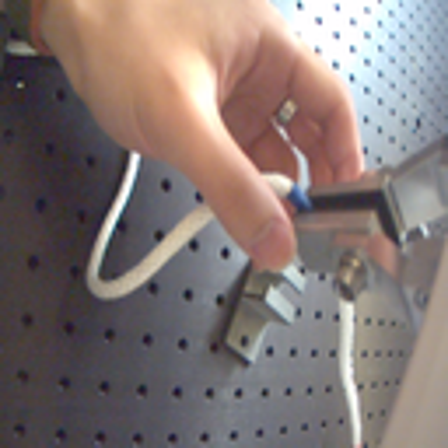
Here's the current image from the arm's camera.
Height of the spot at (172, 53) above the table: 0.096 meters
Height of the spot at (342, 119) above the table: 0.101 meters
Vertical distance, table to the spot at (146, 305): 0.000 meters
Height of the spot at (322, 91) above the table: 0.098 meters
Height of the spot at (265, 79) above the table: 0.083 meters
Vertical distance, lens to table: 0.213 meters
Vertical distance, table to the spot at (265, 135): 0.061 meters
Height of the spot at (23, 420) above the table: 0.000 meters
